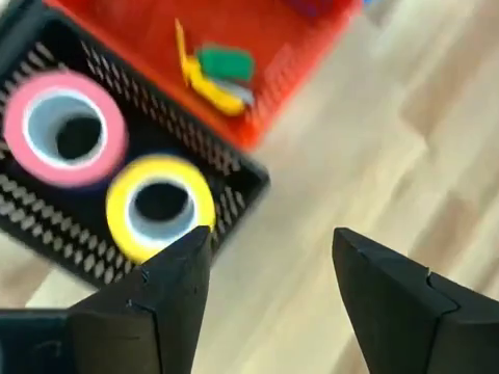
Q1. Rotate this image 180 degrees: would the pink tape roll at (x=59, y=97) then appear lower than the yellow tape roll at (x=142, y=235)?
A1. Yes

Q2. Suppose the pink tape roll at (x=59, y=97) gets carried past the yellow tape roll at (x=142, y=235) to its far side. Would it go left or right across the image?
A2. Right

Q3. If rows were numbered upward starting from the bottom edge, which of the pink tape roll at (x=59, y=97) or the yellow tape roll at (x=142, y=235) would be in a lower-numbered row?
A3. The yellow tape roll

